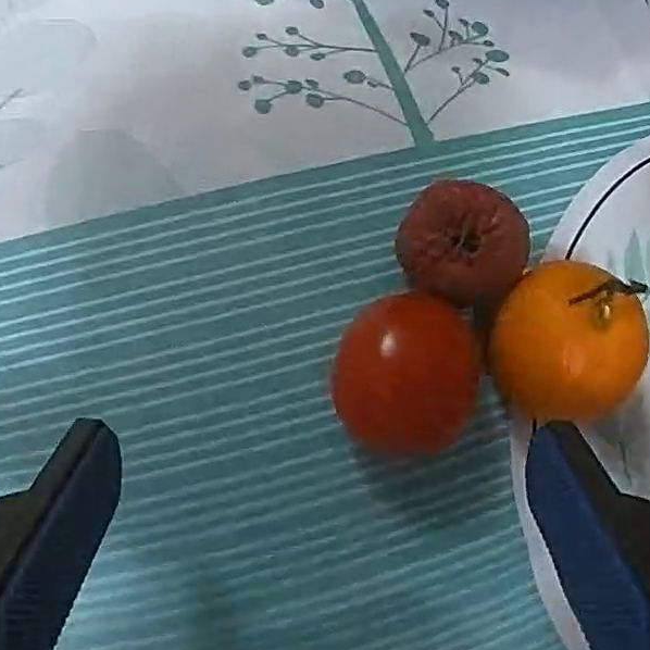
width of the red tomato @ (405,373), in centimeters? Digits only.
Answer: 3.2
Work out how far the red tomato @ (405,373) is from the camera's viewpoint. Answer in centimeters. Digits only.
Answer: 13.6
